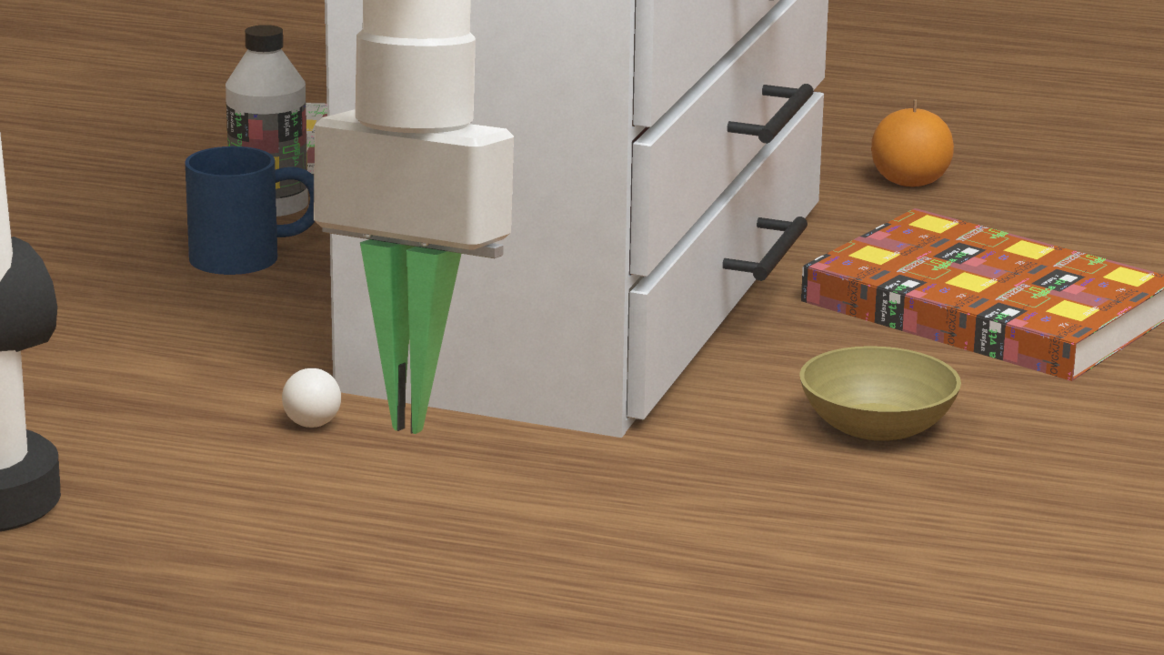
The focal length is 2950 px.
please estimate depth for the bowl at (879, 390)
about 204 cm

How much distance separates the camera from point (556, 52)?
about 190 cm

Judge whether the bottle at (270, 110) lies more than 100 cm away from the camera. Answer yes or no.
yes

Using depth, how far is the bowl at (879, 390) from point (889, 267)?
about 18 cm

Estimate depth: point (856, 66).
about 274 cm

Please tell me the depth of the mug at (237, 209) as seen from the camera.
about 223 cm

